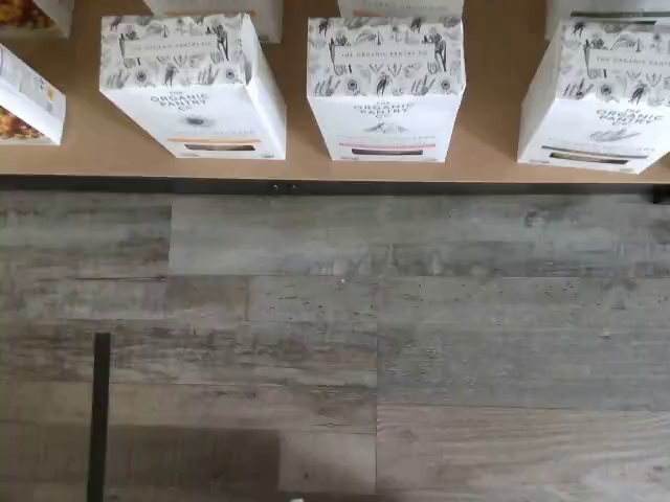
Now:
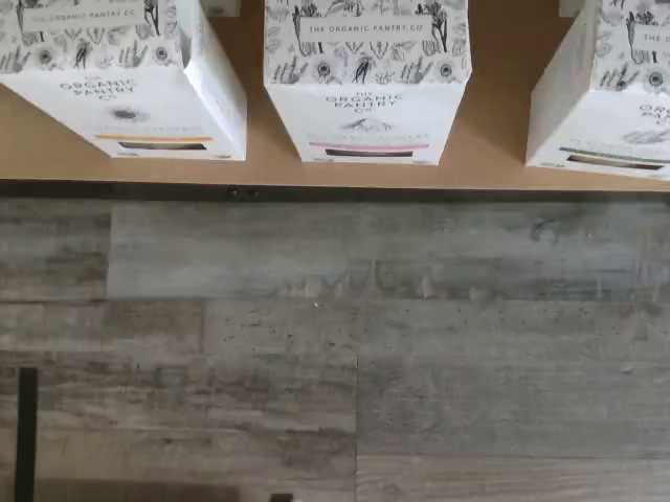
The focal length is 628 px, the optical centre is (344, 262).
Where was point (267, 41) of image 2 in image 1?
[309, 64]
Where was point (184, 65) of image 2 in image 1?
[247, 83]
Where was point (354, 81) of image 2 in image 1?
[375, 93]
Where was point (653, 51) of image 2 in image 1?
[604, 69]
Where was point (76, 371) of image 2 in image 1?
[143, 336]
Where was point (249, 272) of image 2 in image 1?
[287, 254]
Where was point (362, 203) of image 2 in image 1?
[382, 195]
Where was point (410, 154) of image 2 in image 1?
[421, 152]
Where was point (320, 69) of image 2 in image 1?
[350, 85]
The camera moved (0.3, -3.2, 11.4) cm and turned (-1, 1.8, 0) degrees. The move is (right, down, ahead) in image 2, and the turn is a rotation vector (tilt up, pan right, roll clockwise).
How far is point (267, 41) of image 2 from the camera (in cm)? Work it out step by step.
In image 1: (309, 64)
Lens distortion: small
With the camera's turn undone = (309, 64) rotated by (1, -1.8, 0) degrees = (289, 51)
Disparity in x = 289 − 267 = 22 px
Pixels from centre = 289 − 344 = -55 px
Depth = (focal length × move right − pixels from centre × move ahead) / disparity = (628 × 0.3 − (-55) × 11.4) / 22 = (188.4 − (-627)) / 22 = 815.4 / 22 = 37.1 cm
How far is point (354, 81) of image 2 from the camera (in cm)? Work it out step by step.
In image 1: (375, 93)
Lens distortion: small
With the camera's turn undone = (375, 93) rotated by (1, -1.8, 0) degrees = (355, 81)
Disparity in x = 355 − 354 = 1 px, too small to triangulate
Estimated depth ≈ 37.0 cm
